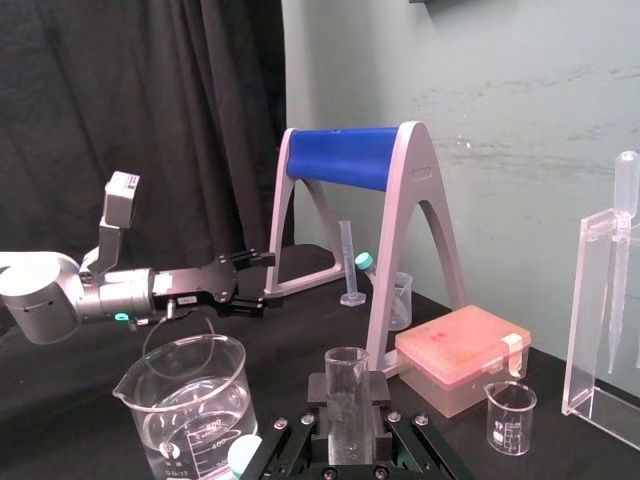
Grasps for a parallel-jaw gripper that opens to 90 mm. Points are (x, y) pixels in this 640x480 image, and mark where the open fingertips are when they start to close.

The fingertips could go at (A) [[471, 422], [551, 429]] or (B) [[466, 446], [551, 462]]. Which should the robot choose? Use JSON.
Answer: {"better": "A", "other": "misses"}

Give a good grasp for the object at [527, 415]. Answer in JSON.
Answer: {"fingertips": [[471, 414], [548, 431]]}

